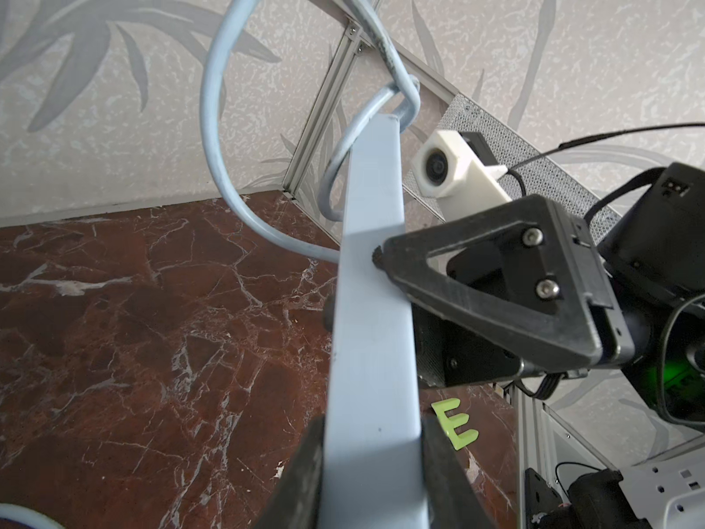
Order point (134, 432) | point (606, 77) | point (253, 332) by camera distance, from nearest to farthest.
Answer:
point (134, 432) < point (253, 332) < point (606, 77)

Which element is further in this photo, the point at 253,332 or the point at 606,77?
the point at 606,77

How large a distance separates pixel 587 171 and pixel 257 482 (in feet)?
2.222

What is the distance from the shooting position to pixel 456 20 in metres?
0.548

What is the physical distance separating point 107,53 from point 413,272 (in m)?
0.466

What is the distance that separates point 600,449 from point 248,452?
77.6 cm

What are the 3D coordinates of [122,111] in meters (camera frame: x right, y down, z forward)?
(-0.302, -0.190, 0.416)

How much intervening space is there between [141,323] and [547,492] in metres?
0.640

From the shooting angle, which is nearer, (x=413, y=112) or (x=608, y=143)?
(x=413, y=112)

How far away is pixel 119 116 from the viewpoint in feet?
1.367

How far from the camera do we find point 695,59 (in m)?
0.414

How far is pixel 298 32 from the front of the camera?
0.542 meters

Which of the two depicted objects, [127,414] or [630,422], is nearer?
[127,414]

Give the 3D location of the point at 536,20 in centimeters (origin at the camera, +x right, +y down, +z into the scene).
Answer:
(32.3, -40.1, 49.2)

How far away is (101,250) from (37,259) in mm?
55

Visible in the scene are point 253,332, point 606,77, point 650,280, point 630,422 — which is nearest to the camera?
point 650,280

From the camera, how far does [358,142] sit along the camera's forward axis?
0.465ft

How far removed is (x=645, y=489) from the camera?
1.002ft

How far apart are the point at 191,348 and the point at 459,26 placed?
0.676 meters

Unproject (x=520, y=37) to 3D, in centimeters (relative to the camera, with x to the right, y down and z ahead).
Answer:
(30.4, -38.4, 50.9)

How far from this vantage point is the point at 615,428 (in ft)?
1.992

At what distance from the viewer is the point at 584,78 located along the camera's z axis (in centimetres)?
48.2

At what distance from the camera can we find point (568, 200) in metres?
0.514
